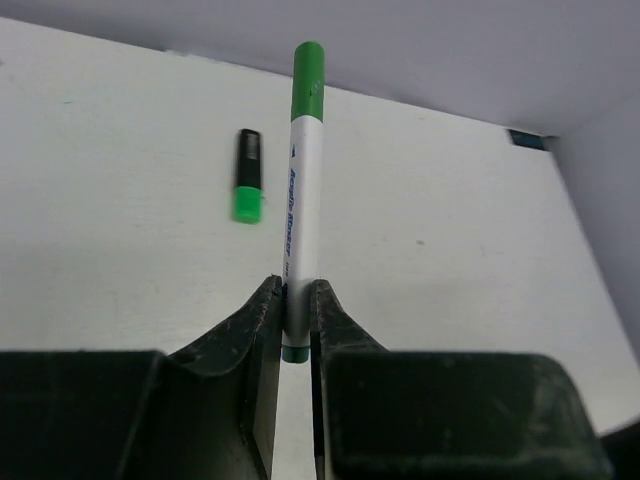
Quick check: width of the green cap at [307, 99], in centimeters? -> 1.2 cm
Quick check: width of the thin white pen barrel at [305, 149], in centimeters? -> 1.2 cm
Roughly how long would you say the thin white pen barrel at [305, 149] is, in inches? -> 3.4 in
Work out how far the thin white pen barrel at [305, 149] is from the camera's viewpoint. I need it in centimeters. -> 14.7 cm
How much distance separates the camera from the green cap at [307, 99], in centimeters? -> 14.9 cm
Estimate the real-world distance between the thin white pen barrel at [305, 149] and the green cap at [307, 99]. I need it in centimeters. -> 2.0 cm
